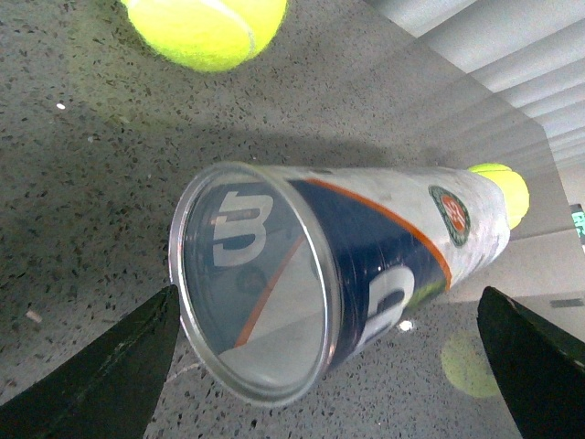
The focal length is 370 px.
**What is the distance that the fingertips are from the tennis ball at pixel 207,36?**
106 millimeters

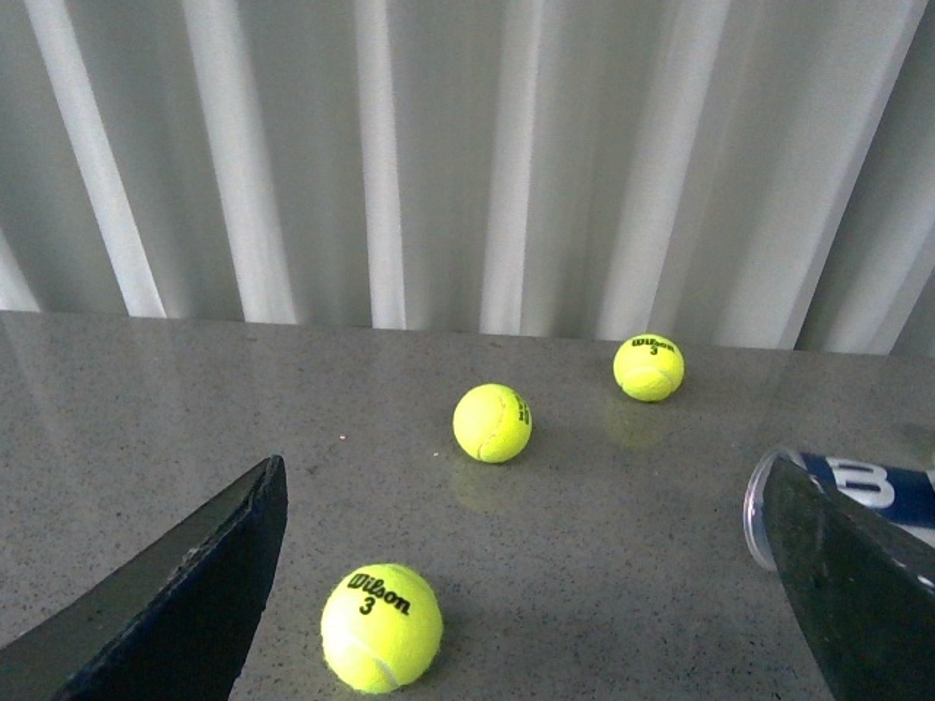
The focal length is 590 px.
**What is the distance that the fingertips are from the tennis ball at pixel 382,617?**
243 millimeters

